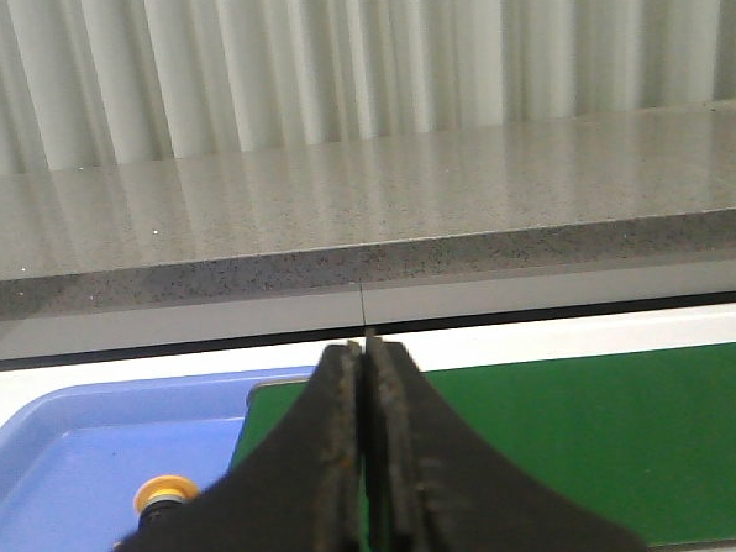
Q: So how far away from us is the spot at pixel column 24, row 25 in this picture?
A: Approximately 102.4 cm.
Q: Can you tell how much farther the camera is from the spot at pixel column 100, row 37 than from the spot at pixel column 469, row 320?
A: Approximately 44.0 cm.
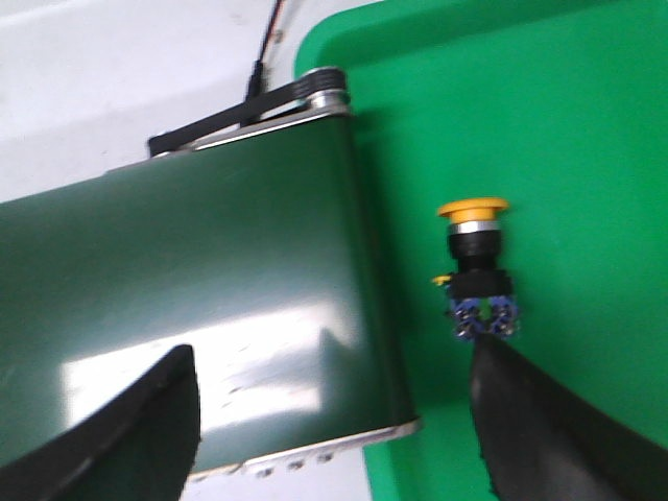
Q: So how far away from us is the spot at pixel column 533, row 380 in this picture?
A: Approximately 9.1 cm.
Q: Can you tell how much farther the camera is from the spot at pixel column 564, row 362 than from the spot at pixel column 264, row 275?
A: Approximately 4.2 cm.
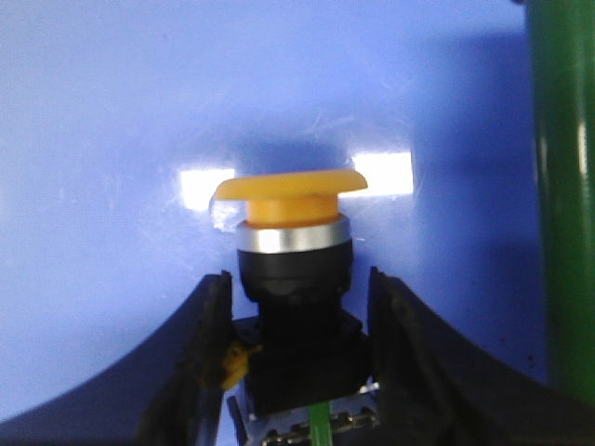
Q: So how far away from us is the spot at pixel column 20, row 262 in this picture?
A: Approximately 15.4 cm.
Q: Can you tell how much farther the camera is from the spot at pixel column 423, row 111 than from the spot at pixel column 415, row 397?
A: Approximately 6.2 cm.
